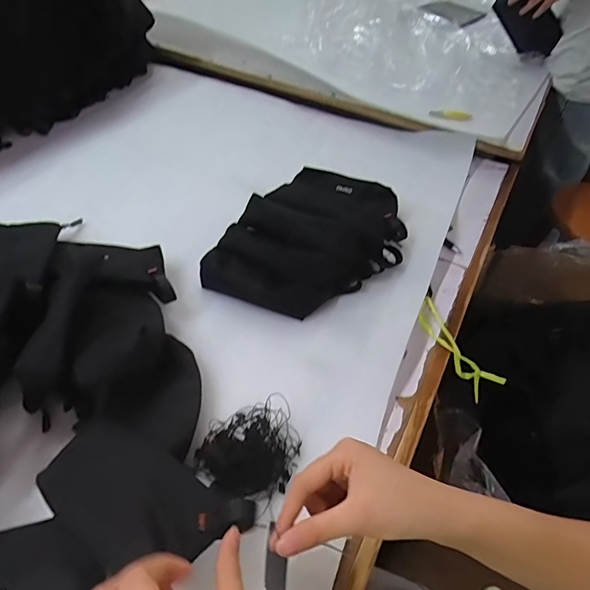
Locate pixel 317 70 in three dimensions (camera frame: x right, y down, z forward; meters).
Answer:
(0.050, -0.500, 1.008)

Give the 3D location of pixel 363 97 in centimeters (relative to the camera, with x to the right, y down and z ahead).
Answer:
(15.1, -43.6, 99.8)

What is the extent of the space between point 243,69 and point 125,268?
25.78 inches

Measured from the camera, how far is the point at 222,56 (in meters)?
1.034

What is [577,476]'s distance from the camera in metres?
0.728

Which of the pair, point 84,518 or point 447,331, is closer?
point 84,518

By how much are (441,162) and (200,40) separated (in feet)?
2.017

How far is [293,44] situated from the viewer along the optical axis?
991mm

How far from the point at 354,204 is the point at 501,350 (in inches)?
25.02

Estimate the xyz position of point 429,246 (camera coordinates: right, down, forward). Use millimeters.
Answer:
(208, -74, 699)

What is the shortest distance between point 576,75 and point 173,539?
1291mm

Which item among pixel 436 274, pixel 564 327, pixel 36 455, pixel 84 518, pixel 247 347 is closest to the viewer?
pixel 84 518

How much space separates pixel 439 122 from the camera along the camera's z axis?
879 mm

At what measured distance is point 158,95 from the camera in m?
0.988

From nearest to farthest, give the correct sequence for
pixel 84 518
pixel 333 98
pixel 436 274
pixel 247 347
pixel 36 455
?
pixel 84 518, pixel 36 455, pixel 247 347, pixel 436 274, pixel 333 98

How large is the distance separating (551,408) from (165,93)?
105.6cm

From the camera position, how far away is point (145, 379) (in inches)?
18.60

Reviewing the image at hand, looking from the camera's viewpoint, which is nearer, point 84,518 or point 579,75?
point 84,518

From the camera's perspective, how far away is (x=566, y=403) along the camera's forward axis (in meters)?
0.999

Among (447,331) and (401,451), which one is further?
(447,331)

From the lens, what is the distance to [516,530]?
0.315 meters

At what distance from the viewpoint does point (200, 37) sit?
3.362ft

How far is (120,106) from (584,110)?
1.113m
